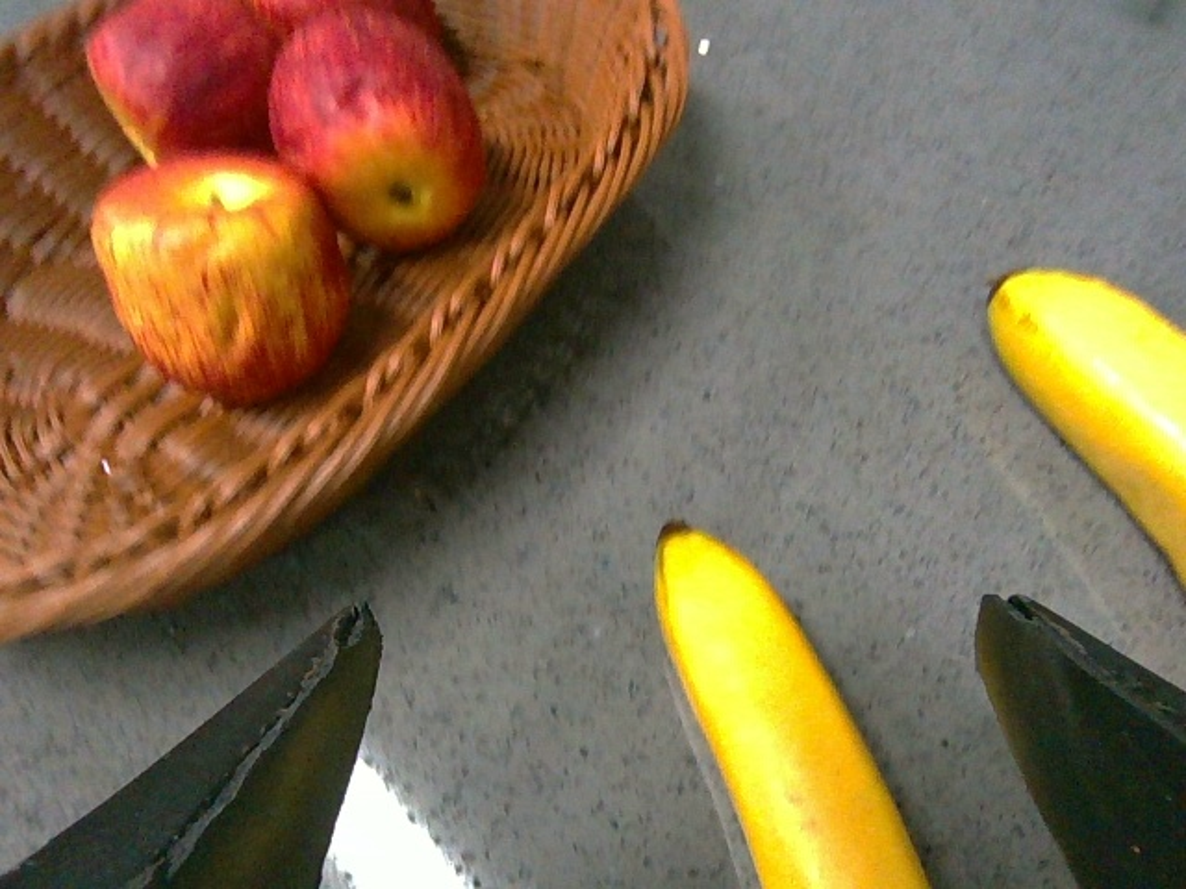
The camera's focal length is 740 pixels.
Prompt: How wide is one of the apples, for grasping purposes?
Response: About 2.5 in

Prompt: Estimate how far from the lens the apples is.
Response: About 7.7 in

